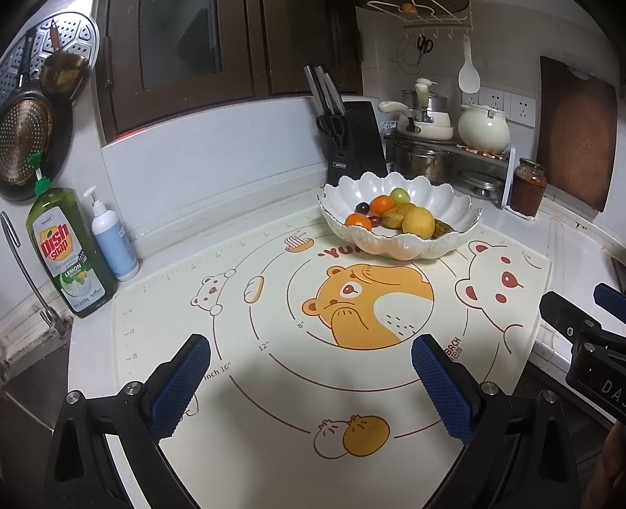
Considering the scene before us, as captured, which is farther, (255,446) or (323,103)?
(323,103)

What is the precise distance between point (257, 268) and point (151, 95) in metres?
0.446

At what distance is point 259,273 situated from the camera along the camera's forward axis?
36.6cm

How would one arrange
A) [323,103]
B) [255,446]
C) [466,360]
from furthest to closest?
[323,103]
[466,360]
[255,446]

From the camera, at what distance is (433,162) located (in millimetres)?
610

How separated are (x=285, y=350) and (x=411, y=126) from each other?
0.655 metres

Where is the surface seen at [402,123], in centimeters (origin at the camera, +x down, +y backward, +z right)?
(-38.9, -63.5, 26.4)

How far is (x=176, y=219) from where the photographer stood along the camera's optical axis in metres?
0.466

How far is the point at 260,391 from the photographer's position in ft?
0.692

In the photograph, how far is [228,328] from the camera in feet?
0.924

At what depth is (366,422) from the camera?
0.177 metres

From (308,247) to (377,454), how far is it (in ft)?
1.064

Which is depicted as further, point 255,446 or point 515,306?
point 515,306

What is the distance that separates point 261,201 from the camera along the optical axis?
572mm

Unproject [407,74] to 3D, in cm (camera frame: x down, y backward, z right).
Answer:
(-59.8, -62.5, 31.2)

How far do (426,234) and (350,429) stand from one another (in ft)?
0.968

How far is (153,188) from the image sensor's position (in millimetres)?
411

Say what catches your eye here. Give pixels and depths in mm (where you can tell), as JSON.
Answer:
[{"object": "white scalloped bowl", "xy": [456, 205], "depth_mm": 420}, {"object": "cartoon bear mat", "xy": [273, 375], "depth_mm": 226}, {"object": "sink tap", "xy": [26, 274]}, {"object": "pump bottle", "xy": [111, 237], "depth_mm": 329}, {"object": "dish soap bottle", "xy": [67, 250]}]
